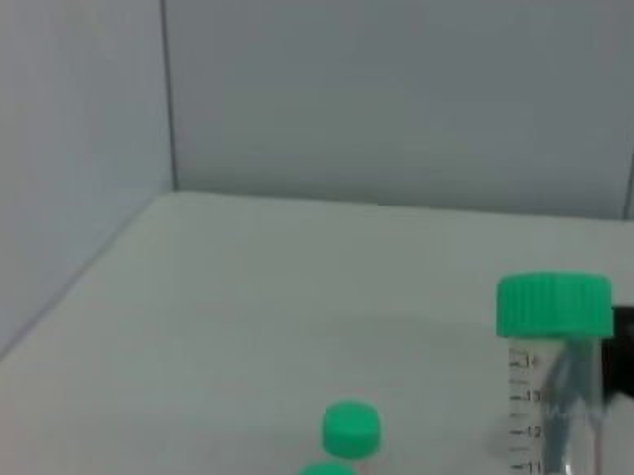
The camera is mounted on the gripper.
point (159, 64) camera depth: 31.2 inches
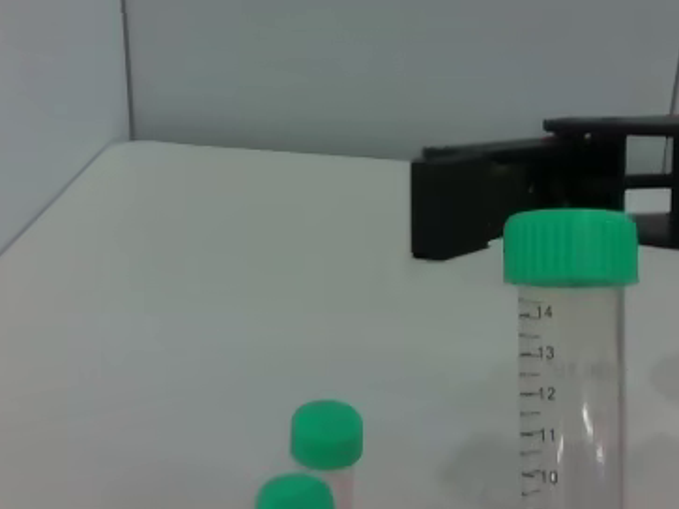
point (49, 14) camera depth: 26.3 inches
